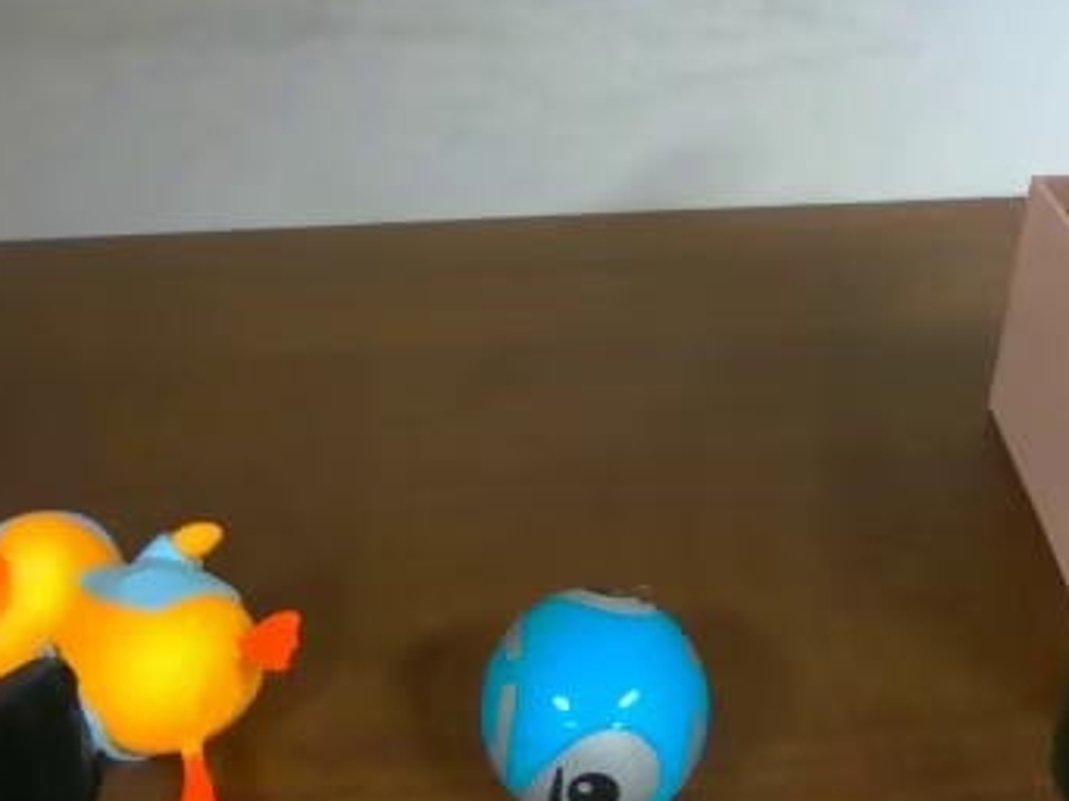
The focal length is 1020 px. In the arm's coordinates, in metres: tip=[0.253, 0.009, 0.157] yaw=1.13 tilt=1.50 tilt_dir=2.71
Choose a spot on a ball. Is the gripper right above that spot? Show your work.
Ball: at (592, 674)
Spot straight below the gripper: below the image
Error right in the image ≈ -0.003 m
Error up in the image ≈ 0.107 m
Image right, in the arm's axes = (cos(yaw), sin(yaw)) = (cos(1.13), sin(1.13)) = (0.427, 0.904)
Image up, in the arm's axes = (-sin(yaw), cos(yaw)) = (-0.904, 0.427)
Move = error right · image right + error up · image up = -0.003 · (0.427, 0.904) + 0.107 · (-0.904, 0.427) = (-0.098, 0.043) m
Target = tip + move = (0.253, 0.009) + (-0.098, 0.043) = (0.155, 0.052) m
Distance to move = √((-0.098)² + 0.043²) = 0.107 m
Lined up (within 0.02 m)? 0.107 ≥ 0.02, so no
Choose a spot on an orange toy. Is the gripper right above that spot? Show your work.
Orange toy: at (148, 627)
Spot straight below the gripper: below the image
Error right in the image ≈ -0.123 m
Error up in the image ≈ 0.132 m
Image right, in the arm's axes = (cos(yaw), sin(yaw)) = (cos(1.13), sin(1.13)) = (0.427, 0.904)
Image up, in the arm's axes = (-sin(yaw), cos(yaw)) = (-0.904, 0.427)
Move = error right · image right + error up · image up = -0.123 · (0.427, 0.904) + 0.132 · (-0.904, 0.427) = (-0.172, -0.055) m
Target = tip + move = (0.253, 0.009) + (-0.172, -0.055) = (0.081, -0.046) m
Distance to move = √((-0.172)² + (-0.055)²) = 0.181 m
Lined up (within 0.02 m)? 0.181 ≥ 0.02, so no
